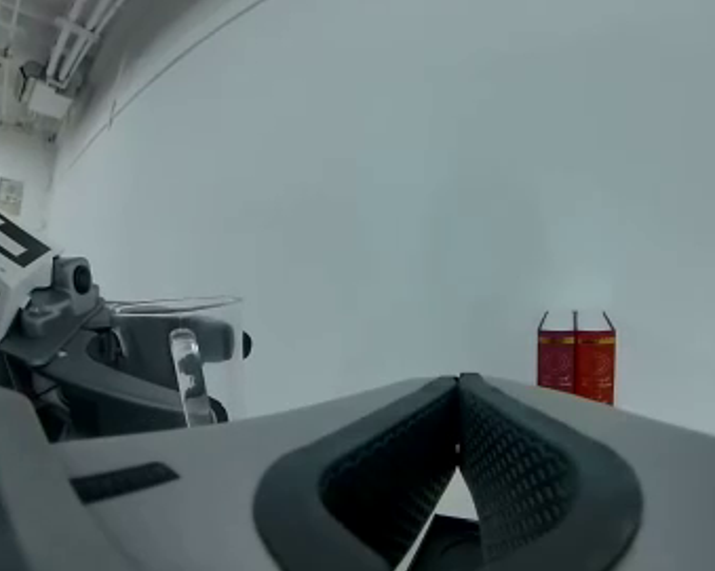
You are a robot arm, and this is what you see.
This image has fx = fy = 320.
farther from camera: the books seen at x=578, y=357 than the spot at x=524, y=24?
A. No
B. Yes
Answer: A
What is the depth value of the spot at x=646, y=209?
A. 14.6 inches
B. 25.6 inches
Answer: A
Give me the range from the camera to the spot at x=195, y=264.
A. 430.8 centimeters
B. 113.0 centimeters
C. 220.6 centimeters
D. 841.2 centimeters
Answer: B
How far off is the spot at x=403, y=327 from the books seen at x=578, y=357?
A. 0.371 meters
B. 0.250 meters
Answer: A
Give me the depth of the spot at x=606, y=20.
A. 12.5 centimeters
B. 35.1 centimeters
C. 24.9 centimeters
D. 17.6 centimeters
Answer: B
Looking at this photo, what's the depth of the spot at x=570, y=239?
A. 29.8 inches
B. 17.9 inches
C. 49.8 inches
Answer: B
